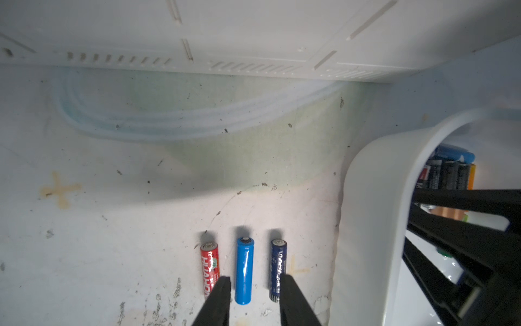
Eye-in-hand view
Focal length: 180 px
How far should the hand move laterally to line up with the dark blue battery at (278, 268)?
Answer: 1.9 centimeters right or so.
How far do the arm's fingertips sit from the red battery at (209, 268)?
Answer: 5.6 centimeters, roughly.
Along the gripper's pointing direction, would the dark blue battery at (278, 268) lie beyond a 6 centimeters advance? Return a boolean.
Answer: false
